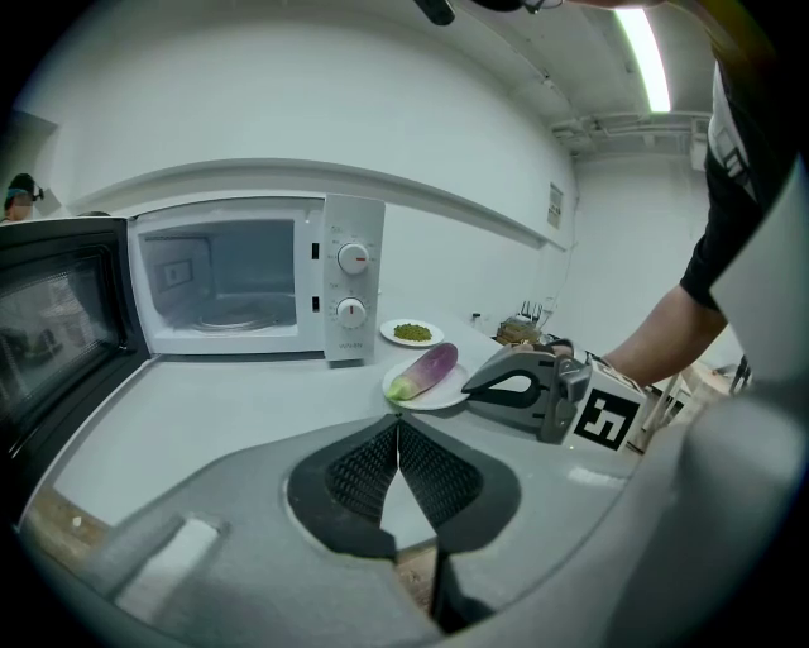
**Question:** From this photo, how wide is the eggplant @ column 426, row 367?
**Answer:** About 4.1 centimeters.

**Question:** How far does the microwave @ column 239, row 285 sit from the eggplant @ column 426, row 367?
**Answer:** About 54.6 centimeters.

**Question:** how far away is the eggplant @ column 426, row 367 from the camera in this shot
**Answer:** About 24.8 centimeters.

